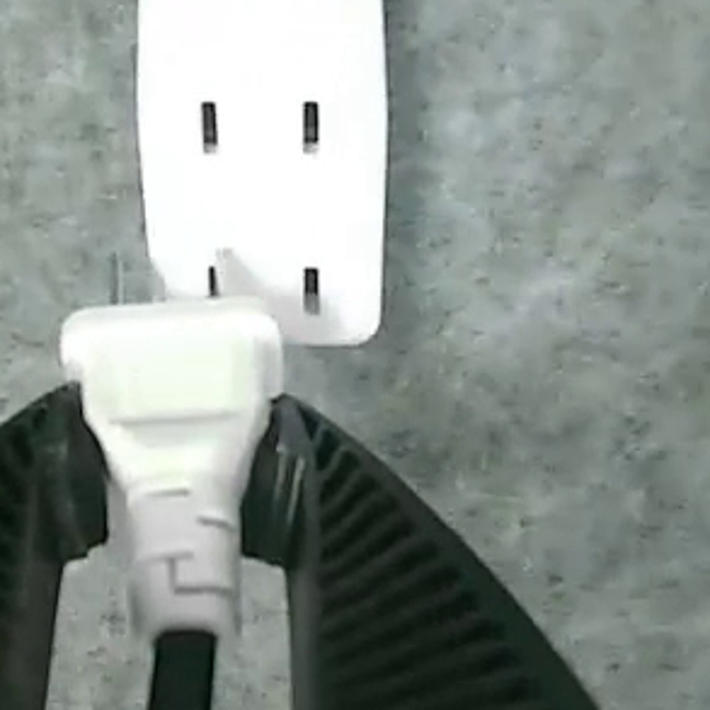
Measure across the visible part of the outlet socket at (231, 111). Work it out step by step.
Real size ≈ 3.0 cm
Edge pixels: (139, 111), (386, 111)
Size in pixels = 386 - 139 = 247 px
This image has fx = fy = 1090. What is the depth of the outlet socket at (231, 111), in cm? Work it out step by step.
Distance from the camera = focal length · real size / size in pixels = 1090 · 3.0 / 247 = 13.2 cm
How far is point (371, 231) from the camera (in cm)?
13.7
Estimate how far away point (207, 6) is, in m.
0.125
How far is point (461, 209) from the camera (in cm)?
15.4
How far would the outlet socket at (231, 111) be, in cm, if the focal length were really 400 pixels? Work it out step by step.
Distance from the camera = focal length · real size / size in pixels = 400 · 3.0 / 247 = 4.9 cm
